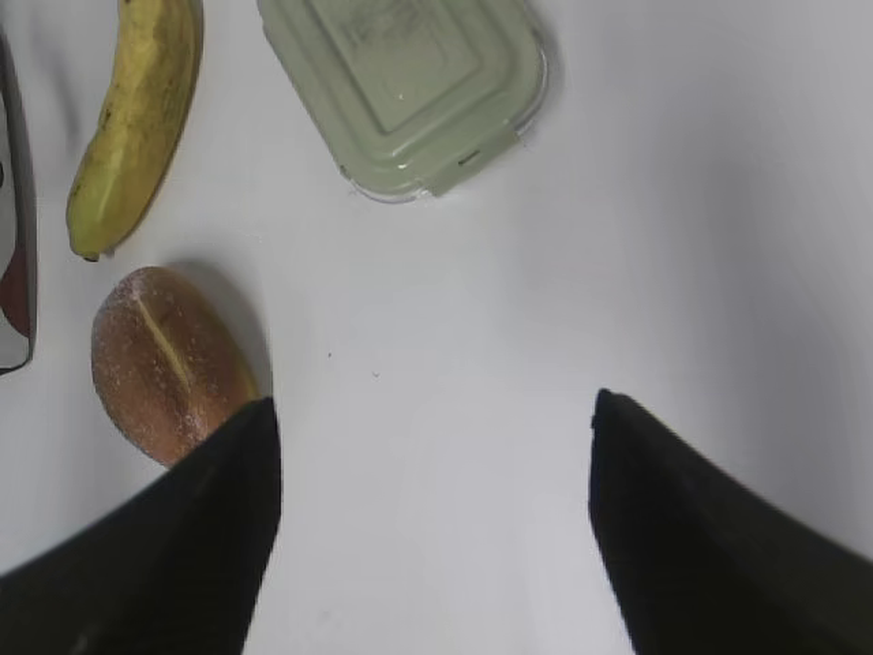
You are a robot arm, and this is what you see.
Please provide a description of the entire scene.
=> A white surface is seen from above, with a yellow banana, a brown bread roll and a pale green lidded container resting on it. Part of a silvery and dark red object appears at the left edge. Two dark, blurred gripper fingers extend into view from the bottom corners.
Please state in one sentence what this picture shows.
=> The picture shows a banana, a brown bread roll and a pale green container on a white surface, with two dark gripper fingers in the foreground.
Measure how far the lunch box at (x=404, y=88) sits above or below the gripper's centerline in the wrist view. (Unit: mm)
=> Just 37 millimetres up.
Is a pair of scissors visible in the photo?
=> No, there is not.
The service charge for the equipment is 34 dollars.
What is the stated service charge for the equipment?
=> 34 dollars
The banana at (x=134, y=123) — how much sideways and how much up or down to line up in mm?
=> 159 millimetres to the left and 10 millimetres up, roughly.
